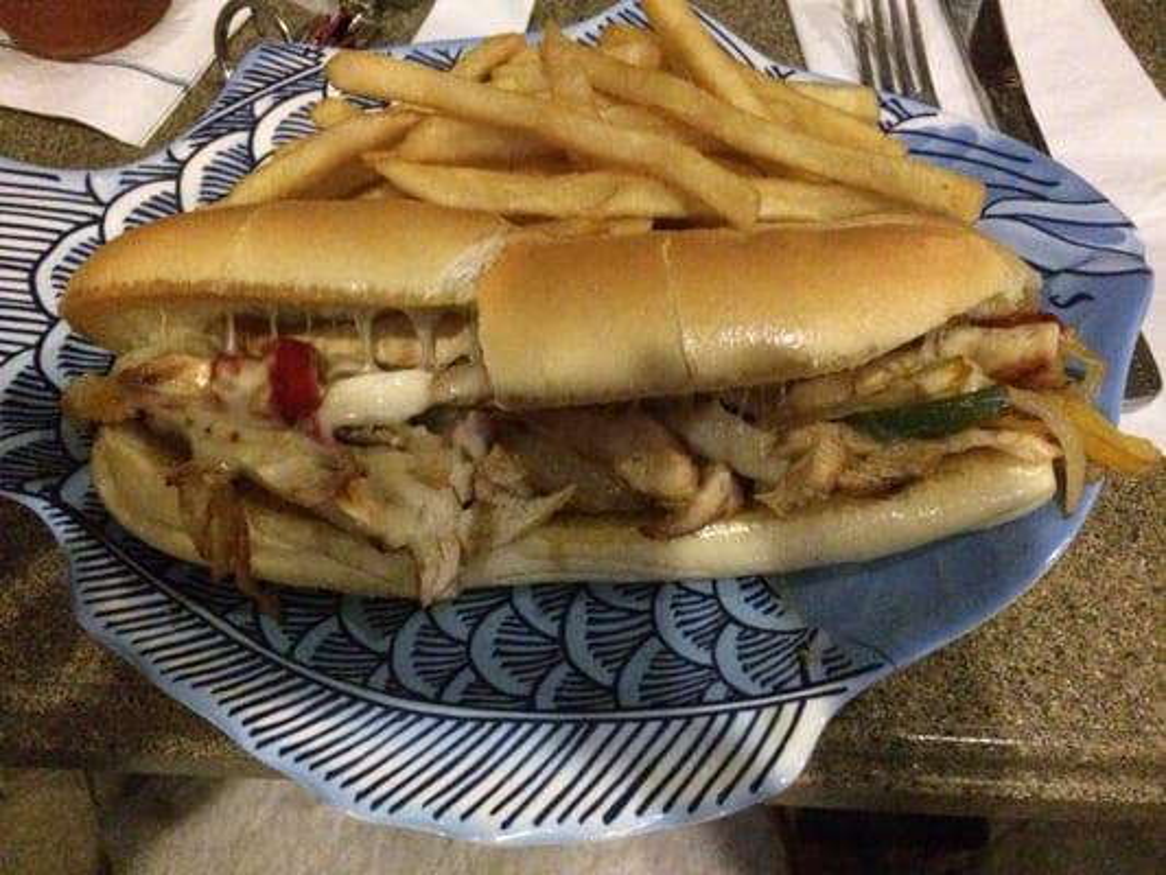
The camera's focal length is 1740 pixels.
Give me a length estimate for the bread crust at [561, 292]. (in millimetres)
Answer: 222 mm
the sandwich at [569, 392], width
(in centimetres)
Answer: 8.1 cm
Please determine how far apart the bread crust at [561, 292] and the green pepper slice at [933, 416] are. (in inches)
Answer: 3.8 in
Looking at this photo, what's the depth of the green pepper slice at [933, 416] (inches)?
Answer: 16.6 in
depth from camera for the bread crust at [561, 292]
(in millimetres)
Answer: 406 mm
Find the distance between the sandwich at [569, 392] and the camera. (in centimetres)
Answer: 40.6 cm
